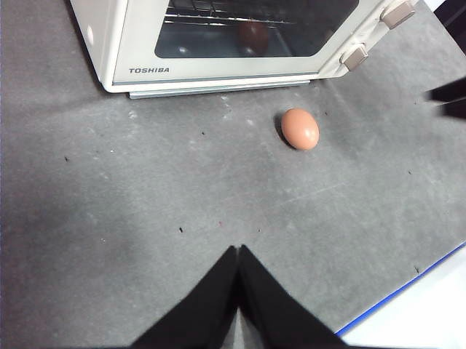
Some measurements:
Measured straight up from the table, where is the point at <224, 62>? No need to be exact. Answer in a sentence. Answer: Its height is 6 cm.
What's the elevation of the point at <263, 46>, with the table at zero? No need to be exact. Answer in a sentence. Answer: It's 8 cm up.
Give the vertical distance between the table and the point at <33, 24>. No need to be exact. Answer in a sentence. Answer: It's 0 cm up.
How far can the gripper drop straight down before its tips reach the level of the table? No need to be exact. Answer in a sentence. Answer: The drop is 19 cm.
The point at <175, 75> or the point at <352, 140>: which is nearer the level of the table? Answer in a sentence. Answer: The point at <352, 140> is lower.
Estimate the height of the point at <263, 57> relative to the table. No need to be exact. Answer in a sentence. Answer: Its height is 7 cm.
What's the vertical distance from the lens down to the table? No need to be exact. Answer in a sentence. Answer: It's 30 cm up.
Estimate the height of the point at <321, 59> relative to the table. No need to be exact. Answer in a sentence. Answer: It's 6 cm up.
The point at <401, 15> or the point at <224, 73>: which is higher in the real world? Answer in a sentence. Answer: It's the point at <401, 15>.
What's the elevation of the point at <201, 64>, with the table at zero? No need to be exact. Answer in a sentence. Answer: Its height is 6 cm.
